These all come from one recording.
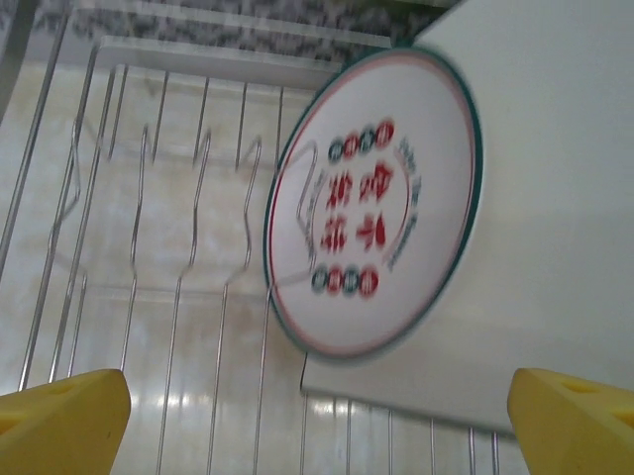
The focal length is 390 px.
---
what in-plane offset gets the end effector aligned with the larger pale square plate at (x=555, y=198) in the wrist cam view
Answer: Right: 0.092 meters; up: 0.023 meters
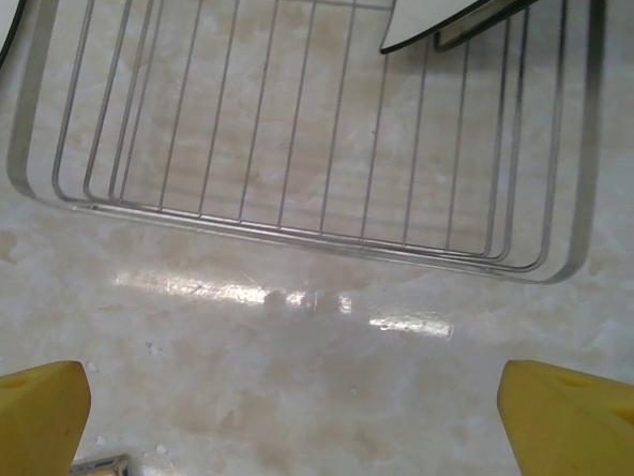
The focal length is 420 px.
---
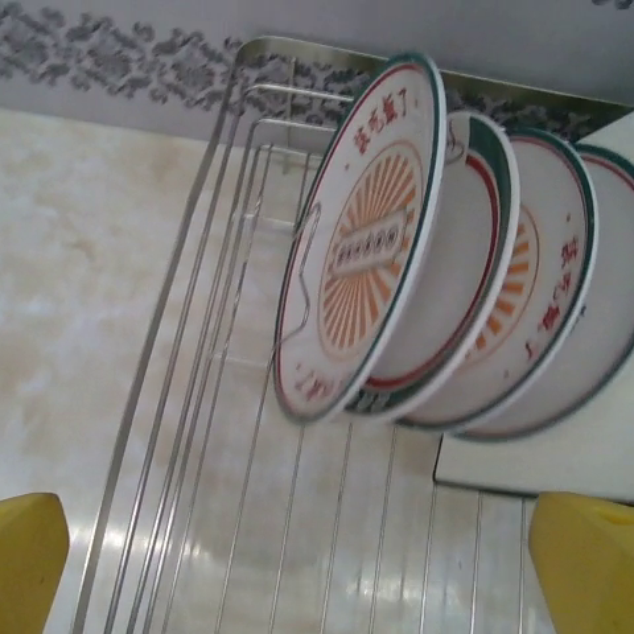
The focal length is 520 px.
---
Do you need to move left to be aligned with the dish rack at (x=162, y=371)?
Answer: Yes
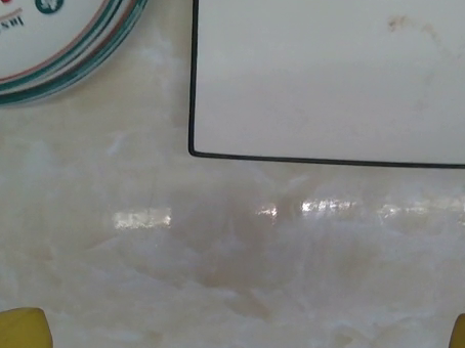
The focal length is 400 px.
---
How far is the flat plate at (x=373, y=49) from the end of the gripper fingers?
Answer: 0.218 meters
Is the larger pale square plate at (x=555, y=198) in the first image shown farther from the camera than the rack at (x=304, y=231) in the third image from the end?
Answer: No
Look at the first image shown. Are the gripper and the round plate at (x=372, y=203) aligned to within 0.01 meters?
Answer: No
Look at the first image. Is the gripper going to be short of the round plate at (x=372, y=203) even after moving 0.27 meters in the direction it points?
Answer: No
